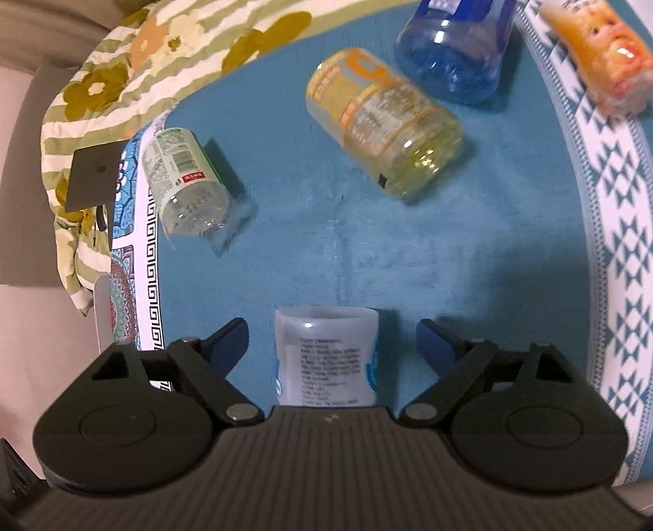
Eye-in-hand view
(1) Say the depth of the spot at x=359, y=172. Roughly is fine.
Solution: 21 cm
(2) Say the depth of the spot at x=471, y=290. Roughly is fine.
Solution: 17 cm
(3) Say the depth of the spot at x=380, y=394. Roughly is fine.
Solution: 19 cm
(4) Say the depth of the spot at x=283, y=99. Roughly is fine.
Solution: 24 cm
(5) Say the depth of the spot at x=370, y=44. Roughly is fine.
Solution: 21 cm
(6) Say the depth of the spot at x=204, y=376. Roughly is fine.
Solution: 7 cm
